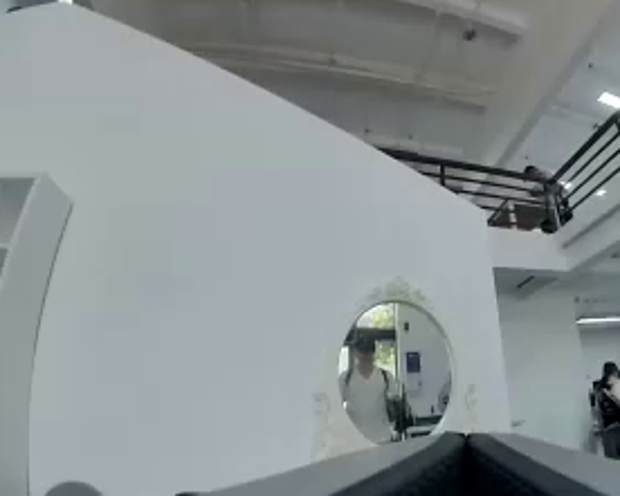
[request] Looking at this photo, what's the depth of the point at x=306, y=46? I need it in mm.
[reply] 5192mm
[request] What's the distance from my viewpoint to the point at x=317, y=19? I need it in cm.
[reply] 473.5cm
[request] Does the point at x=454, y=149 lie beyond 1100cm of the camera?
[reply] no
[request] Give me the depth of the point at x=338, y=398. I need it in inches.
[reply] 47.1in
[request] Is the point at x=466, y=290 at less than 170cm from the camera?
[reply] yes
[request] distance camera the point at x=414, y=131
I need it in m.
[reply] 6.302m
